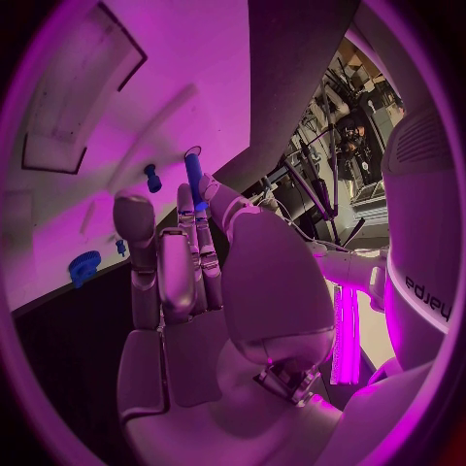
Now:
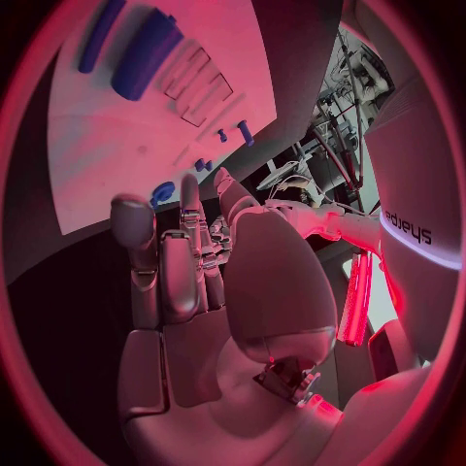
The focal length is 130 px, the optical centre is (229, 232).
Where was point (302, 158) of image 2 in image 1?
[268, 189]
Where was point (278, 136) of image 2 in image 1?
[247, 170]
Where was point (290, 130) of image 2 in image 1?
[262, 162]
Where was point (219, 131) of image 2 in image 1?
[148, 170]
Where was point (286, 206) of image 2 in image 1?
hidden
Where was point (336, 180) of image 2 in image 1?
[301, 208]
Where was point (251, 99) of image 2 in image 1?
[210, 105]
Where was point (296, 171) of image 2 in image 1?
[262, 201]
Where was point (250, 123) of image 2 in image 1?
[210, 153]
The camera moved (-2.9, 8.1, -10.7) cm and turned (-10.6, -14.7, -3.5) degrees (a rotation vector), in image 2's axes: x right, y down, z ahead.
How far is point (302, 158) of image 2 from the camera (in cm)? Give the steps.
In image 1: (268, 189)
Lens distortion: too large to triangulate
Depth by eye ~ 114.4 cm
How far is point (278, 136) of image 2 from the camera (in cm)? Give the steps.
In image 1: (247, 170)
Lens distortion: too large to triangulate
Depth by eye ~ 41.0 cm
